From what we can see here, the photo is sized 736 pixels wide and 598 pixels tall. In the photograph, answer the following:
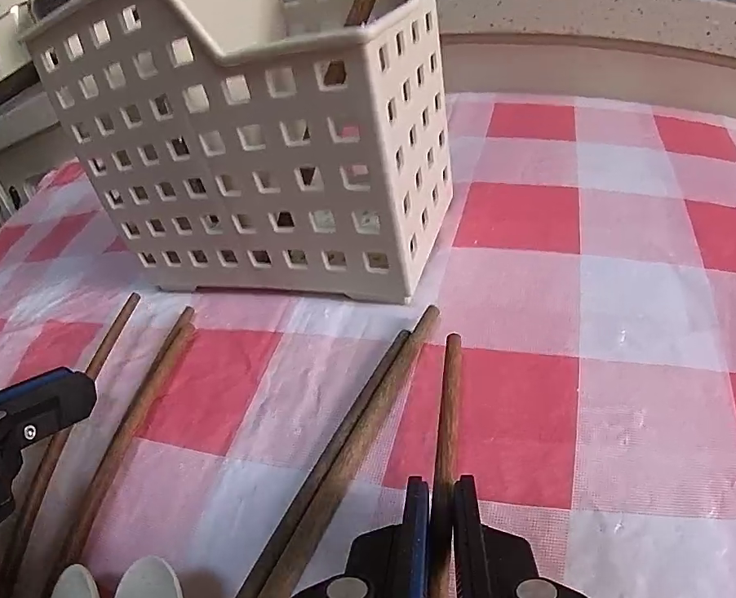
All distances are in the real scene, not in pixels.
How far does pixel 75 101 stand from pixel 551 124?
0.27m

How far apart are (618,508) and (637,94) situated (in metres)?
0.31

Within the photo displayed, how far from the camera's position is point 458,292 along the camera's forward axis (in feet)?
0.65

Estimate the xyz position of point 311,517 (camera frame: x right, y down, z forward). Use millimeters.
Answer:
(-18, 64, 140)

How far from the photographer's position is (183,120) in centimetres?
16.3

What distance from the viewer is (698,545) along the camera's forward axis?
104 millimetres

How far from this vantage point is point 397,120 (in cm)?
15.7

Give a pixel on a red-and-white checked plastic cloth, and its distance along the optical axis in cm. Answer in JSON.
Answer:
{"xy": [722, 339], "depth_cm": 15.3}

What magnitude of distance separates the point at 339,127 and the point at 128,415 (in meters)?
0.13

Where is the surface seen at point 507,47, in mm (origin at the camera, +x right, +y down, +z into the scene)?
(92, -183, 319)

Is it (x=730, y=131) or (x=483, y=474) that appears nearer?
(x=483, y=474)

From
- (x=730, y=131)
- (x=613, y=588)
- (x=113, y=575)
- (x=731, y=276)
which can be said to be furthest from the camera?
(x=730, y=131)

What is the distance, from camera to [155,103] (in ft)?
0.53

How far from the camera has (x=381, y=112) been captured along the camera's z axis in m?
0.14

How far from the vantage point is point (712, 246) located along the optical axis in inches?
7.52

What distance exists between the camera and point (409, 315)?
0.638 ft

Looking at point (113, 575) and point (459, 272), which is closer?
point (113, 575)

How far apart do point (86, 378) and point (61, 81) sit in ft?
0.40

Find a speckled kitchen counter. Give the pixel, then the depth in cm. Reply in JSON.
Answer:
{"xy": [679, 29], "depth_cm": 25.2}
